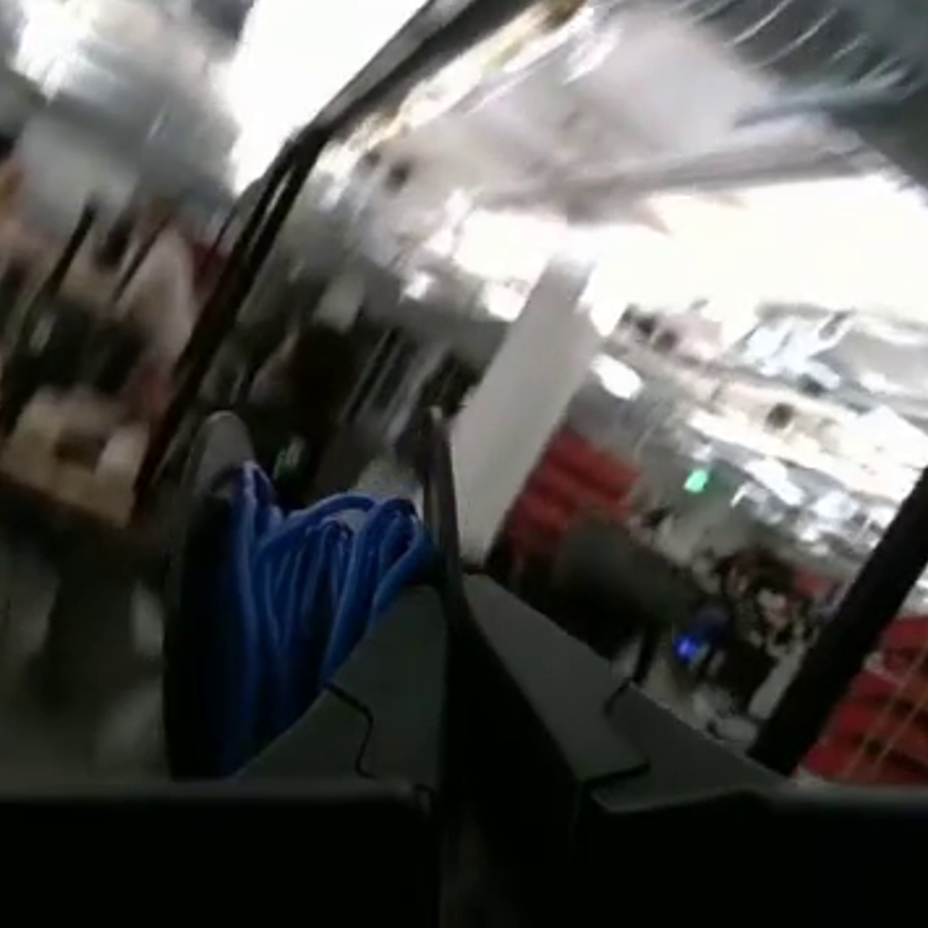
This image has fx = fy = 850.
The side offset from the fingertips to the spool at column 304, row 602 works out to 1.8 centimeters left.
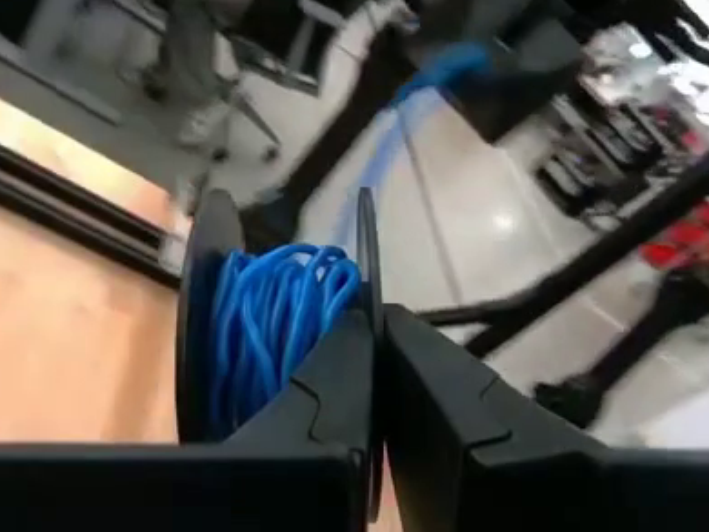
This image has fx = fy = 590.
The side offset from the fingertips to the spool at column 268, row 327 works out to 2.1 centimeters left.
